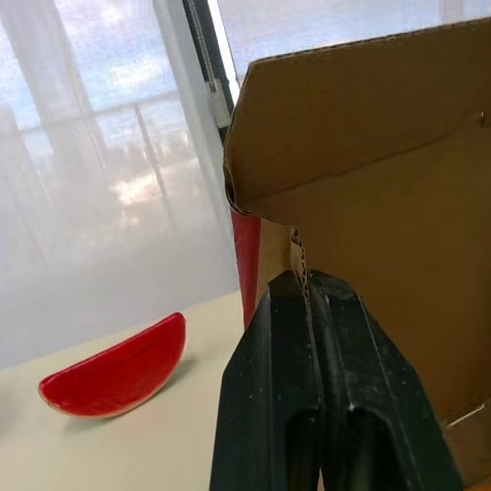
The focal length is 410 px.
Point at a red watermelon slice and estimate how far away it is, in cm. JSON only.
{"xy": [110, 383], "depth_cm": 38.7}
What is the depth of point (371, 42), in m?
0.095
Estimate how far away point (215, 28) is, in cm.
66.2
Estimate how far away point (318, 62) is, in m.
0.090
